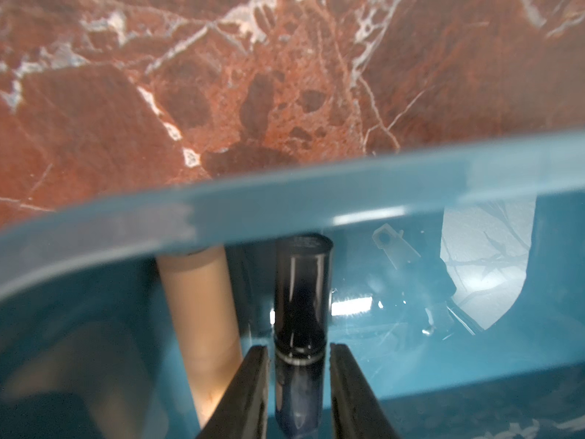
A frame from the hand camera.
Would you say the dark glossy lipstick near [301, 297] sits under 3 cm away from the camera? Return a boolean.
False

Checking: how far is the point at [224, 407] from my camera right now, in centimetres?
~6.6 cm

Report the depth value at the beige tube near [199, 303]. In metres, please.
~0.080 m

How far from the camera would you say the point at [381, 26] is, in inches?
~3.1 in

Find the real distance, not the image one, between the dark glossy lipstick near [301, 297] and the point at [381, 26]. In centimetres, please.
~8.6 cm

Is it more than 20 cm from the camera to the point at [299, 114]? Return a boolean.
False

